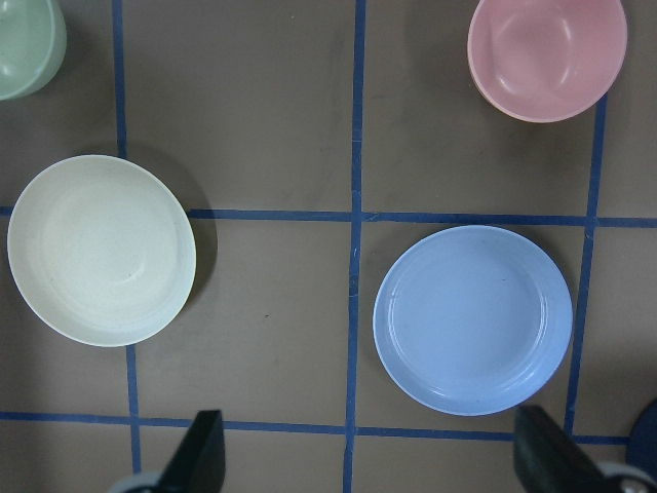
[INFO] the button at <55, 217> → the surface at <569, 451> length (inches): Button not found
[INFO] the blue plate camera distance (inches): 20
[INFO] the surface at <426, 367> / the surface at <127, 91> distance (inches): 17
